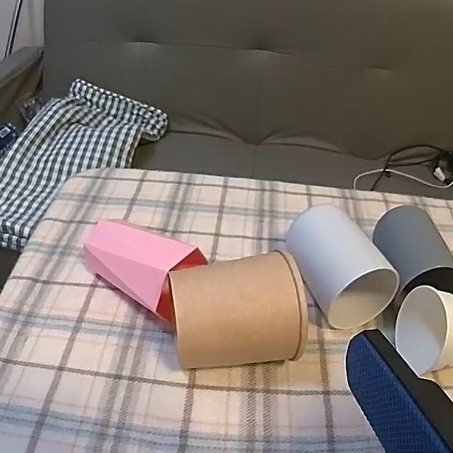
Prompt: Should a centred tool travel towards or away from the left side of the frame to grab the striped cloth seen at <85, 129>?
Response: towards

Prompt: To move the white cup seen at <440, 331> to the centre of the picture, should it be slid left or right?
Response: left

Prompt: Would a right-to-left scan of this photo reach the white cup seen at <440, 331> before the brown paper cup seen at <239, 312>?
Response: yes

